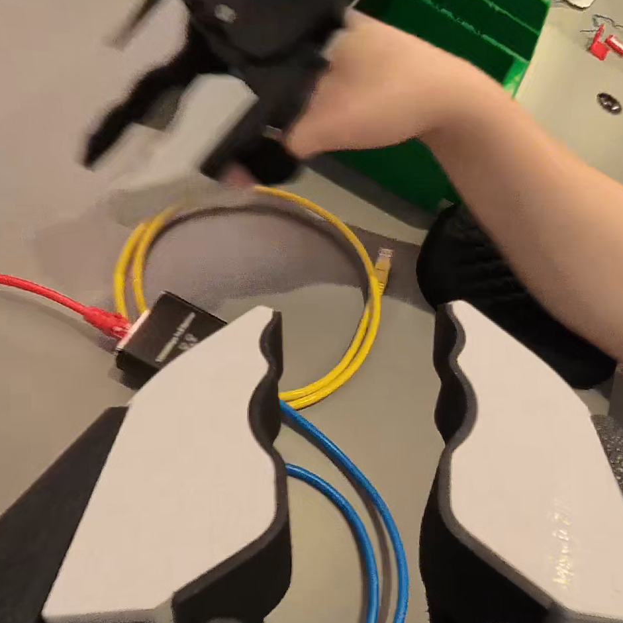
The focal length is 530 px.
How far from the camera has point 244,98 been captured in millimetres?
238

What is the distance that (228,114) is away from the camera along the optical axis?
0.790 feet

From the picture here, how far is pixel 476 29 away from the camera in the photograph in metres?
0.512

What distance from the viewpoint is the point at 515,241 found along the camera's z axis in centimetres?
35.2

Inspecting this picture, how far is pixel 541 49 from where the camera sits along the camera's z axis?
63.2cm

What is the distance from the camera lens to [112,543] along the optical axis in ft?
0.231

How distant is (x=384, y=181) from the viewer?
0.449 metres

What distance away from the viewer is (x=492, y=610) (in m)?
0.063

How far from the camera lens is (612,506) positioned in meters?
0.070
